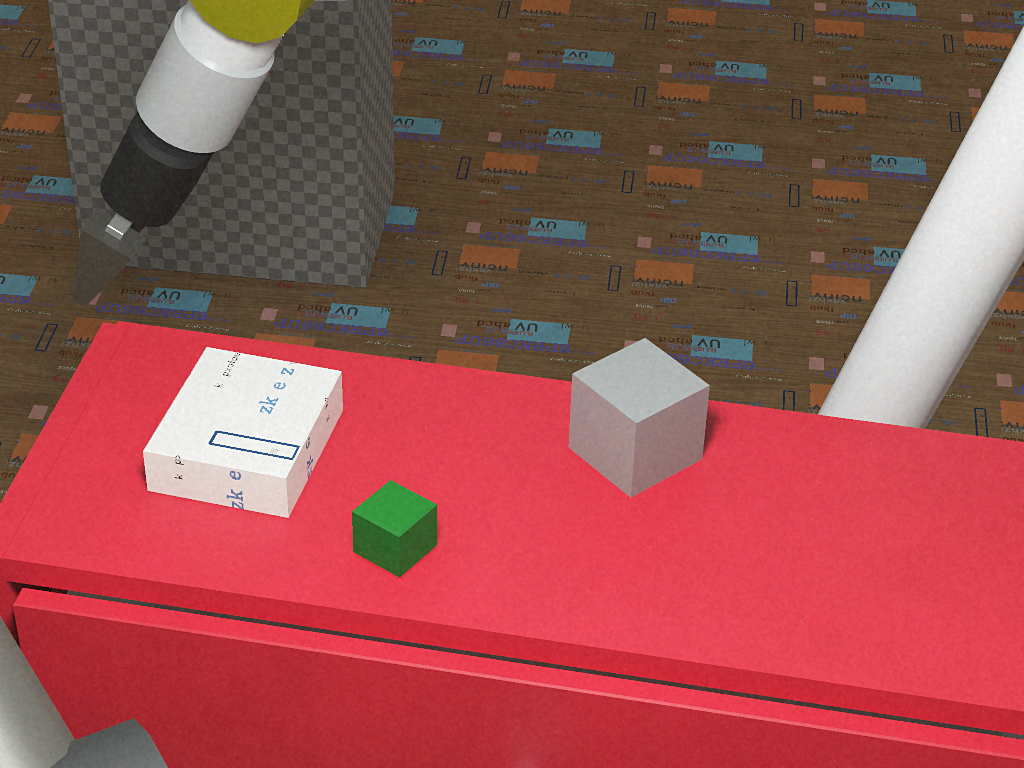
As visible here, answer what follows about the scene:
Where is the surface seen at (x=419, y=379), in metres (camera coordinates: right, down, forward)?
(-0.048, -0.002, 1.091)

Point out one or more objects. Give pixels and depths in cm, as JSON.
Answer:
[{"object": "block", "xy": [394, 528], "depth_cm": 96.0}]

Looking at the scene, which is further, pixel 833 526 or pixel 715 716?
pixel 833 526

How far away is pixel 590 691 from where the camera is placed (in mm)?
946

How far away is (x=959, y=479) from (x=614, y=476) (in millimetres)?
172

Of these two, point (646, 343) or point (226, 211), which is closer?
point (646, 343)

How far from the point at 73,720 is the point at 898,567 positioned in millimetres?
407

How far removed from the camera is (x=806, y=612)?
964 millimetres

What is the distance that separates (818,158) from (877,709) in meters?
2.42

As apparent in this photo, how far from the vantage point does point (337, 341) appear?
289.0cm

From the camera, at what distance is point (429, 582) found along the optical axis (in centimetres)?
97.4

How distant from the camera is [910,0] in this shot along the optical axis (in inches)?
145.24

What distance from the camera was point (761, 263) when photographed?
3056 mm

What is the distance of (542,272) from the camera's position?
3.03m

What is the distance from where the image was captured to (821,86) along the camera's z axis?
11.326 feet

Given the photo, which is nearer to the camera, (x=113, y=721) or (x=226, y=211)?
(x=113, y=721)

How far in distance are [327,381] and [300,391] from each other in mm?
15

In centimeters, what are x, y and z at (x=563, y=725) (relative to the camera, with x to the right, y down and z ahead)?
(2.4, 15.7, 96.2)
